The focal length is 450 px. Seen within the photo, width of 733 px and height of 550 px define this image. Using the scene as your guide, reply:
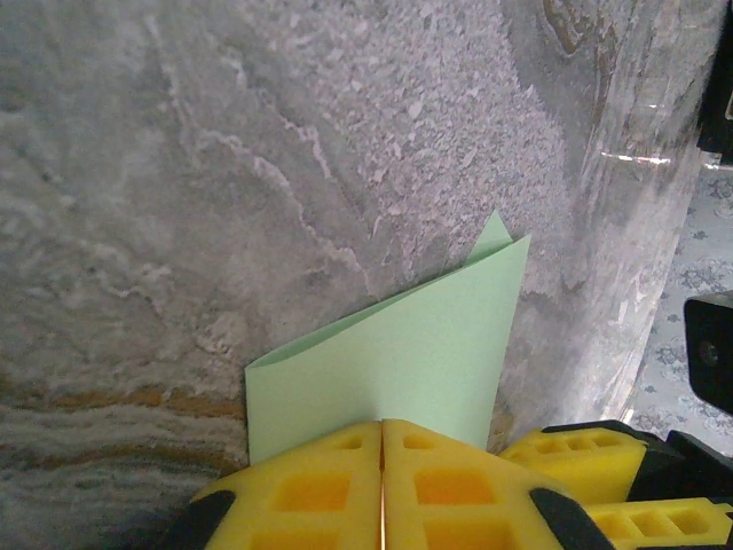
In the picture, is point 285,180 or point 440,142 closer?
point 285,180

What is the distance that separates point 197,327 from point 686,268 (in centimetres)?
66.5

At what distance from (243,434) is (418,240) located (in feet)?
0.16

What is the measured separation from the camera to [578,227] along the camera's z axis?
175 mm

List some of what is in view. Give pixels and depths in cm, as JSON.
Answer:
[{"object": "paper", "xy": [401, 356], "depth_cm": 9.6}]

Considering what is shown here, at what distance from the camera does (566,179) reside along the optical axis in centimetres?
14.8

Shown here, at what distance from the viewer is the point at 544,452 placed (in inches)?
7.22

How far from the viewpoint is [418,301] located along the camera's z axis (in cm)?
9.4

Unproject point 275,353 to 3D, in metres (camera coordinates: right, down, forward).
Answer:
(-0.015, 0.012, 0.068)

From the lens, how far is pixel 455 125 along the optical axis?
3.48 inches

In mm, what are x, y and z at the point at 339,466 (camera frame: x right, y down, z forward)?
(-5, 30, 71)

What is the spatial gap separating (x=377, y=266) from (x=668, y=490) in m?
0.17

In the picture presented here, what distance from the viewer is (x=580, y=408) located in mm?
299

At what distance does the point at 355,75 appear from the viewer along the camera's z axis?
0.213ft

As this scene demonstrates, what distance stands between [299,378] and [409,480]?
23mm

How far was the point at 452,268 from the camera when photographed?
0.10m

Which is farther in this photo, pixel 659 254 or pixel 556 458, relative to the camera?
pixel 659 254

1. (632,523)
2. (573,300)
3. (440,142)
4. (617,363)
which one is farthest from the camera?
(617,363)
